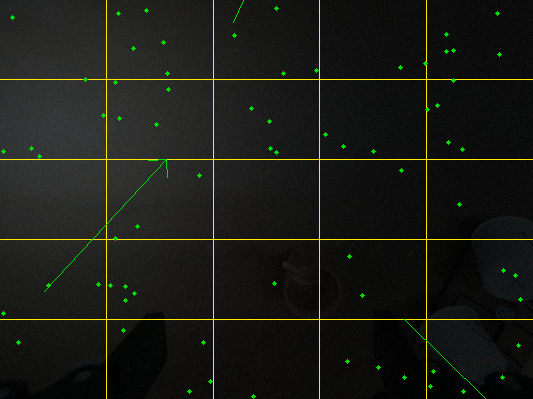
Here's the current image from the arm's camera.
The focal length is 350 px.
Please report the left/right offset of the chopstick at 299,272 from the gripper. right: 2.1 cm
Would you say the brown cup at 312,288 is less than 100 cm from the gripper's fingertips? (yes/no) yes
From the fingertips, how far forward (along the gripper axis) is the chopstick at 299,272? 30.6 cm
